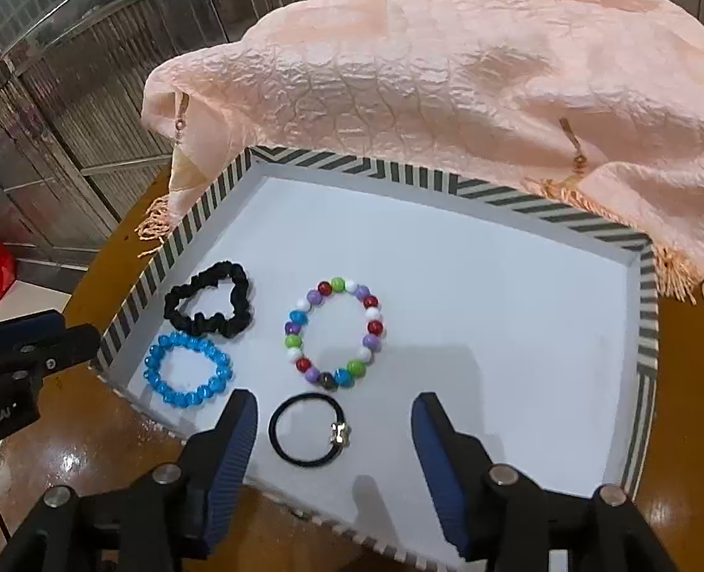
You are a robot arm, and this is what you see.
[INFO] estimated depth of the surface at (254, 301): 26.3 cm
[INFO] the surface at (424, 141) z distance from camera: 30.6 cm
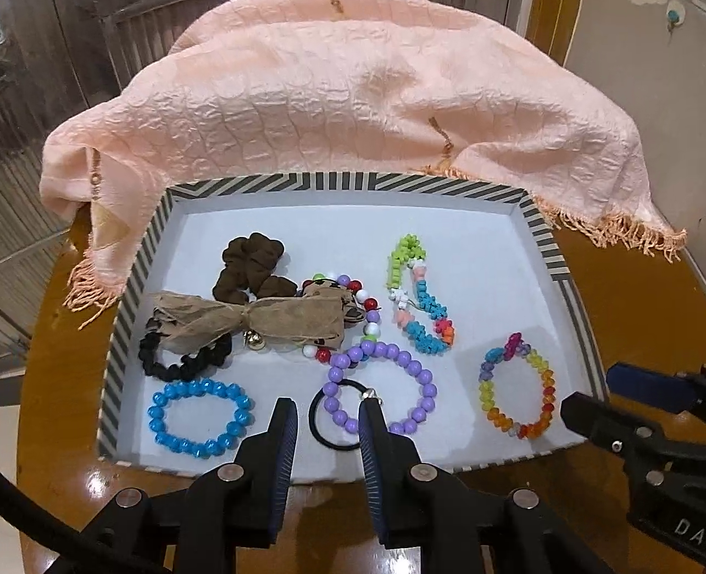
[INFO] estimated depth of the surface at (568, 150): 28.8 cm
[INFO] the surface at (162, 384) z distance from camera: 19.6 cm
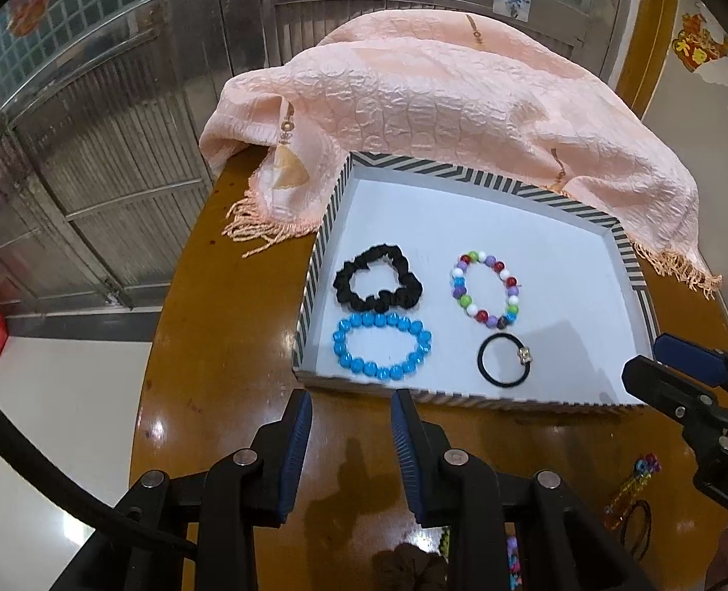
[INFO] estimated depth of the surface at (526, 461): 18.1 cm
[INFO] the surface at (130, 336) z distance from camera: 107.7 cm
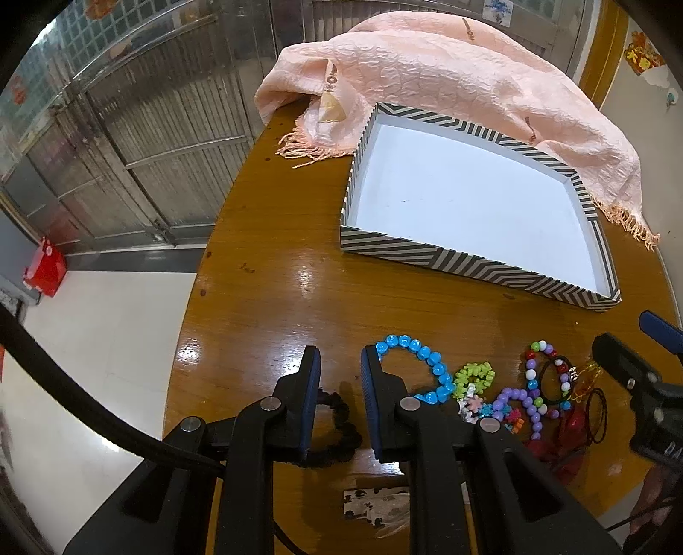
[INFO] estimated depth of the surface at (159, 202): 95.0 cm
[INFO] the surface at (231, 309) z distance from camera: 21.1 cm
